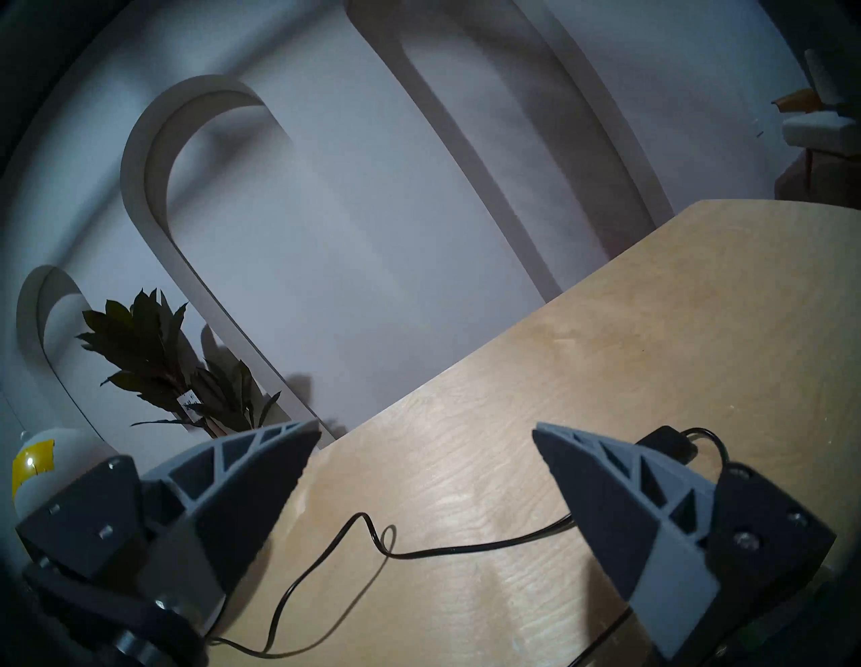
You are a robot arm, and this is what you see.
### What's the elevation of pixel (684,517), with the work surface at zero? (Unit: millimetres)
123 mm

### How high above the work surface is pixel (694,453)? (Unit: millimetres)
0 mm

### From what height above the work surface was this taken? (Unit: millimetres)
200 mm

